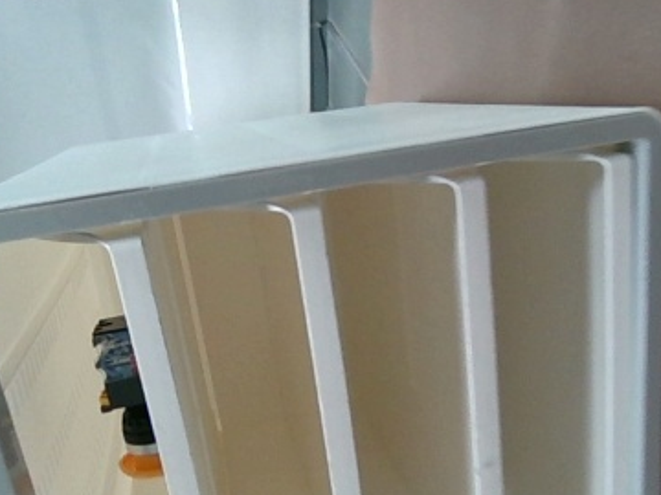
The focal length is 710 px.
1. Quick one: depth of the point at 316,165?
~260 mm
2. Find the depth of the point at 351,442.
~290 mm
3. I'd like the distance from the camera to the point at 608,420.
~330 mm
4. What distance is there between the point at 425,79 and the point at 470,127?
~297 mm
